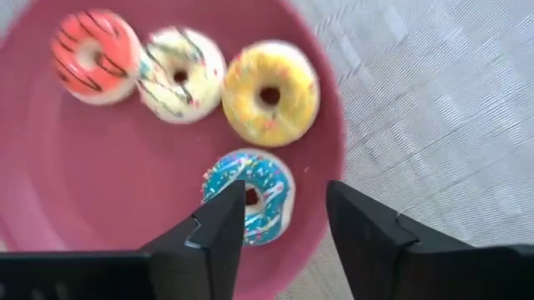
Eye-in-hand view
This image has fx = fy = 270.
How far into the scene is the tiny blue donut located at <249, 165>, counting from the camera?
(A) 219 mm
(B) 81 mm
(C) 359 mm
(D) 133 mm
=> (D)
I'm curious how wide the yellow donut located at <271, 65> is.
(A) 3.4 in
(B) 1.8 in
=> (B)
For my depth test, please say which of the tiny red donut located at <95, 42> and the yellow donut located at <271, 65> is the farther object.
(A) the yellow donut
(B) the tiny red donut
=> (B)
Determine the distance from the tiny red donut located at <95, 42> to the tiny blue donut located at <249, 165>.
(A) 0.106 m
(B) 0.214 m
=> (A)
